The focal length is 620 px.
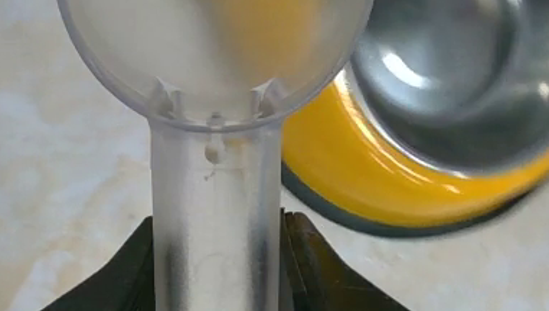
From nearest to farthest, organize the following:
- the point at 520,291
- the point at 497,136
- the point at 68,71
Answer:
the point at 68,71 → the point at 497,136 → the point at 520,291

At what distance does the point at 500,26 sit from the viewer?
322 millimetres

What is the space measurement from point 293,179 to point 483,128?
95mm

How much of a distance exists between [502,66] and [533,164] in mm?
59

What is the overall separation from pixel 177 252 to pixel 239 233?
0.01 m

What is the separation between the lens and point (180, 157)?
0.364 feet

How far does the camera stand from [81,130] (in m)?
0.27

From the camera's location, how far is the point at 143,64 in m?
0.11

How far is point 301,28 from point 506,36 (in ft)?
0.81

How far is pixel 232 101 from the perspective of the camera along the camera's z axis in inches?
4.27

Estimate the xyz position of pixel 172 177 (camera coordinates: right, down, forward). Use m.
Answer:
(-0.019, 0.004, 0.112)

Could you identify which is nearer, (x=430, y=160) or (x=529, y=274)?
(x=430, y=160)

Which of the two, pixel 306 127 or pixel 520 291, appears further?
pixel 520 291

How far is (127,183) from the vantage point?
27.9 centimetres

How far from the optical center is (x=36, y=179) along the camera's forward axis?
0.27 meters

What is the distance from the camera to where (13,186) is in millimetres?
264

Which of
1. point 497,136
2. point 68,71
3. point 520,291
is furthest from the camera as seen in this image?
point 520,291

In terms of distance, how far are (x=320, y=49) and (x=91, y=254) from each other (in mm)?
200

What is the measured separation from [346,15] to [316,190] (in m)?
0.19

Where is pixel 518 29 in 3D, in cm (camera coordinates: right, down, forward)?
(12.2, -6.4, 32.2)

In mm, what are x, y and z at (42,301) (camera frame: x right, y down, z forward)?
(-104, 65, 272)

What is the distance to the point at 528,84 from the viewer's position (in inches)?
12.41
